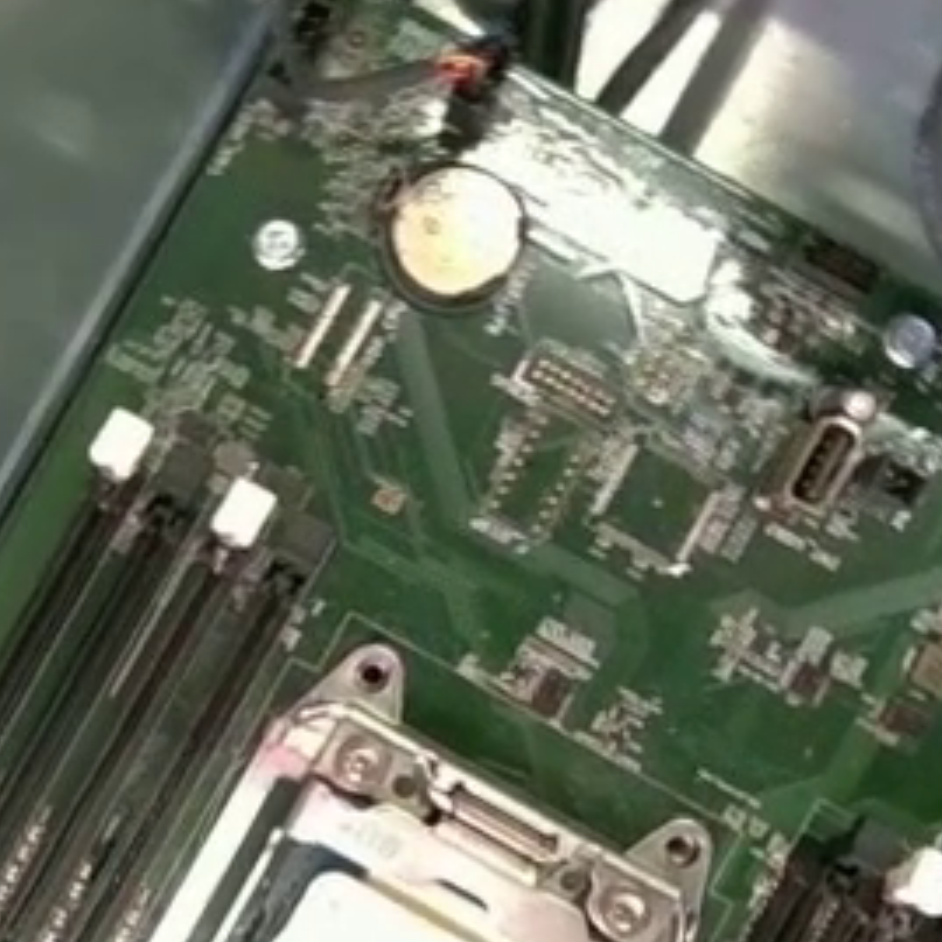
Edge to edge, the coin battery spans 2.1 cm.
The distance between the lens and the coin battery is 21.4 cm.
A string stretched from the coin battery located at [453, 239] to the cpu cover located at [509, 845] would measure 9.4 cm.
